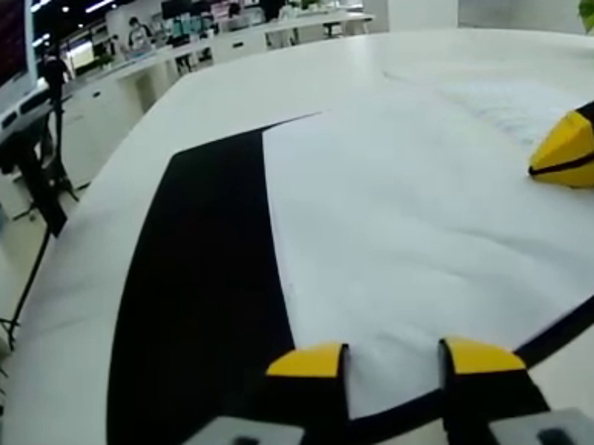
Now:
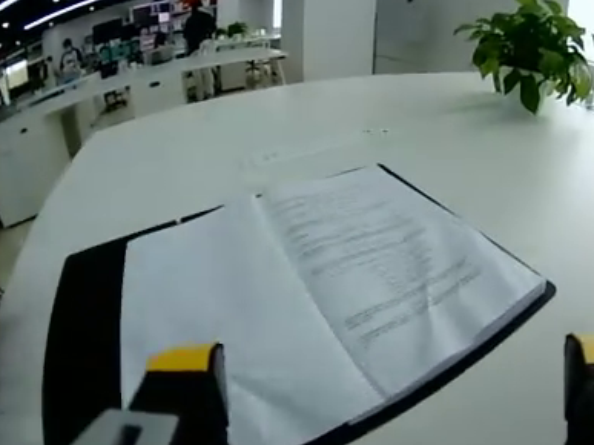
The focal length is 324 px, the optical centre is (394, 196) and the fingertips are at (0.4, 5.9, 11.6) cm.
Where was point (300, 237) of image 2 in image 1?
[481, 113]
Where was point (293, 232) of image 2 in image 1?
[473, 110]
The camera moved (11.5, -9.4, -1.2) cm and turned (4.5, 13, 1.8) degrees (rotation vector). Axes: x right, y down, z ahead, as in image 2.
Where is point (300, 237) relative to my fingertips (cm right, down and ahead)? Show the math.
Same point in image 1: (481, 113)
Lens distortion: too large to triangulate
Estimated depth ≈ 31.8 cm
Right of the camera ≈ -9.7 cm
Down from the camera ≈ 4.1 cm
From the fingertips = (right, down, depth) − fingertips = (-9.7, 4.1, 31.8) − (0.4, 5.9, 11.6) = (-10.1, -1.8, 20.2) cm
Between the fingers? no
